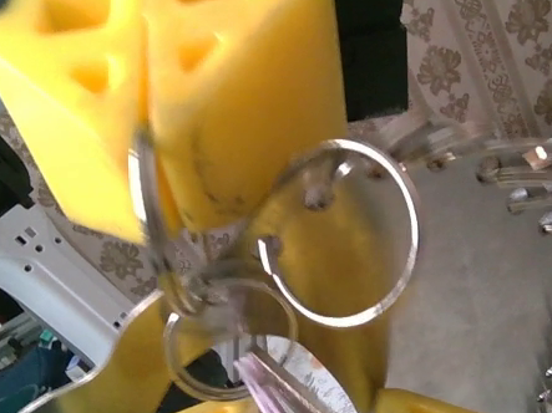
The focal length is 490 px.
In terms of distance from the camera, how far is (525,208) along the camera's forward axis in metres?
0.095

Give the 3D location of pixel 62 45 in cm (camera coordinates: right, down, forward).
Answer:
(-2.7, -2.0, 6.3)

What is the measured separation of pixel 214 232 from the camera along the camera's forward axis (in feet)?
0.221

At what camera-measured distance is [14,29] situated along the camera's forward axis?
0.219 feet

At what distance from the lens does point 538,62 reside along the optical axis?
70.0cm

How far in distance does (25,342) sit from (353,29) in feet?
4.118

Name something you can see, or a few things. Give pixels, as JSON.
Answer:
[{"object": "flat metal strip", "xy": [308, 408]}]

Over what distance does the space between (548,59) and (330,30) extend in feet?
2.525

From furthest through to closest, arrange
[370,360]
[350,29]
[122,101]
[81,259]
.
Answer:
1. [81,259]
2. [350,29]
3. [370,360]
4. [122,101]

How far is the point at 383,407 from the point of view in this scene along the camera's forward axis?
0.081m

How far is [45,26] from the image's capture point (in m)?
0.069

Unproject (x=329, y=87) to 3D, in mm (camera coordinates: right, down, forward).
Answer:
(8, -17, 72)

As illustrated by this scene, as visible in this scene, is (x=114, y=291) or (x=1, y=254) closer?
(x=1, y=254)

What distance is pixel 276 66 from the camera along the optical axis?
0.062 metres

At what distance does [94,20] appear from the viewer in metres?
0.071

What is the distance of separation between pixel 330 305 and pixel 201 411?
28 mm

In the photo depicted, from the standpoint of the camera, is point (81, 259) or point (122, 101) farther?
point (81, 259)
